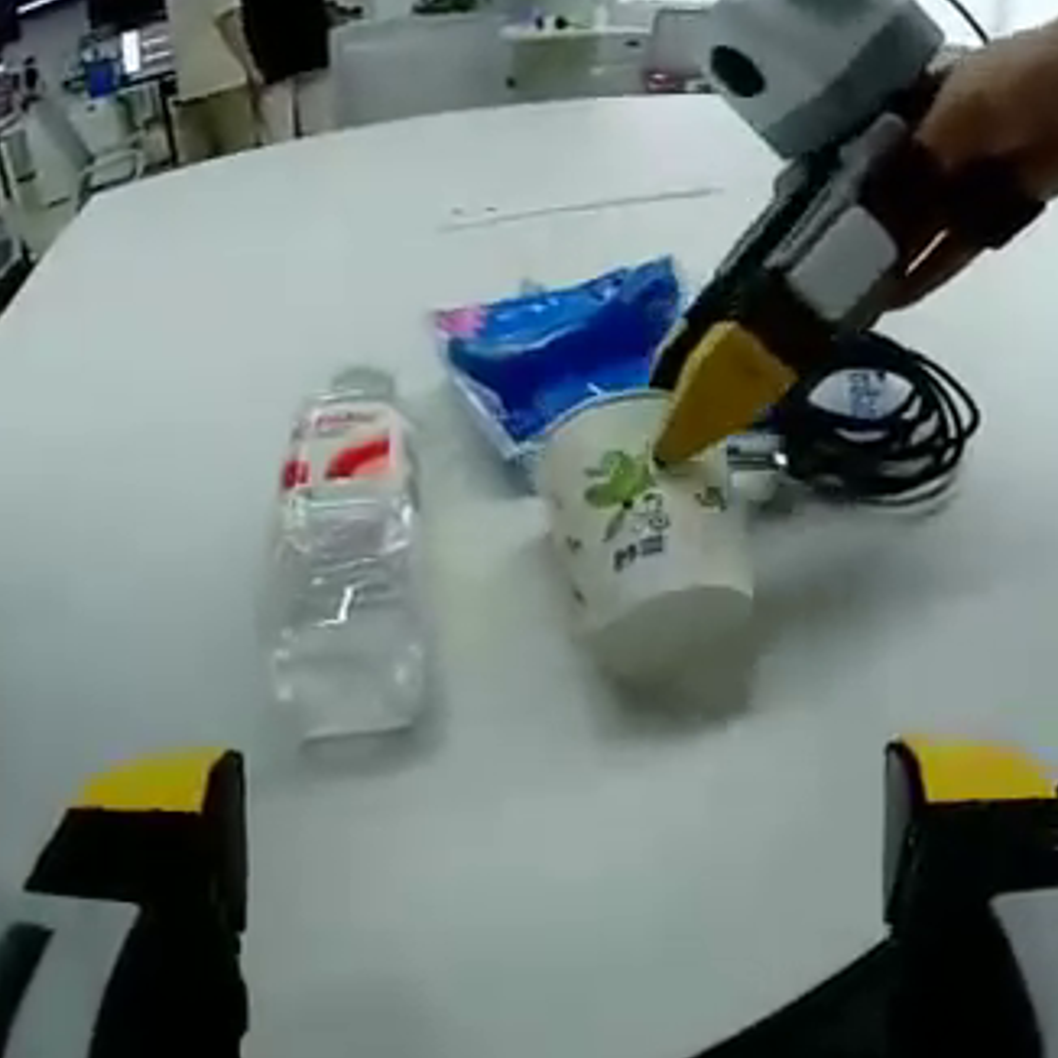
Operator: If the paper cup and the blue plastic packet seen at (527,355) swapped places, would the paper cup look smaller to the camera afterward?
Robot: Yes.
Operator: To make 'the blue plastic packet seen at (527,355) is ___ the camera than the paper cup' true, which would you put in the blank, farther from or closer to?
Robot: Farther from.
